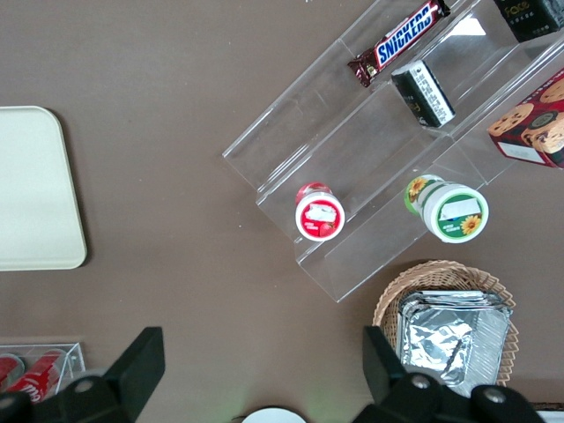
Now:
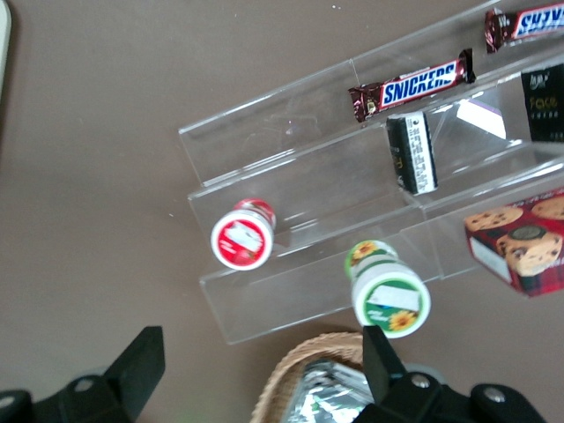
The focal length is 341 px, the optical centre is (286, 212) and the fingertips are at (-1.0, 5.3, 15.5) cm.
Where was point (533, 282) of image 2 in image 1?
[562, 154]
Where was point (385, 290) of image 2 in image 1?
[449, 206]
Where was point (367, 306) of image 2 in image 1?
[440, 224]
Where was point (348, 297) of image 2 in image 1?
[420, 226]
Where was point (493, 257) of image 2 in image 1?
[523, 149]
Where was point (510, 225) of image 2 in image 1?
[527, 119]
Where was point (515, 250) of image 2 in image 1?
[538, 137]
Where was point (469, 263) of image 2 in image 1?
[504, 162]
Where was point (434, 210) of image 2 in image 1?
[460, 132]
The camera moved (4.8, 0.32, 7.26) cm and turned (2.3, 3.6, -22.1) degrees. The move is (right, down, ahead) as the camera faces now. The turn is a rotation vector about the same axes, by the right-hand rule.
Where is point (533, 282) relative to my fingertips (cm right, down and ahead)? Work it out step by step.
In image 1: (562, 154)
Lens distortion: small
Without the rotation = (562, 154) rotated by (-2.3, -3.6, 22.1) degrees = (528, 269)
Parallax in y = 269 − 282 = -13 px
Pixels from centre = 269 − 212 = 57 px
Depth = (focal length × move down − pixels from centre × move ahead) ÷ parallax = (341 × 0.32 − 57 × 7.26) ÷ (-13) = (109.12 − 413.82) ÷ (-13) = -304.7 ÷ (-13) = 23.4 cm
Right of the camera ≈ 17.2 cm
Down from the camera ≈ 4.9 cm
From the fingertips = (right, down, depth) − fingertips = (17.2, 4.9, 23.4) − (-1.0, 5.3, 15.5) = (18.2, -0.4, 7.9) cm
Between the fingers? no
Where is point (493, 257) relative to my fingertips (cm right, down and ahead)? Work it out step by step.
In image 1: (523, 149)
Lens distortion: small
Without the rotation = (523, 149) rotated by (-2.3, -3.6, 22.1) degrees = (496, 251)
Parallax in y = 251 − 257 = -6 px, too small to triangulate
Depth ≈ 27.2 cm
Right of the camera ≈ 16.8 cm
Down from the camera ≈ 3.7 cm
From the fingertips = (right, down, depth) − fingertips = (16.8, 3.7, 27.2) − (-1.0, 5.3, 15.5) = (17.8, -1.6, 11.7) cm
Between the fingers? no
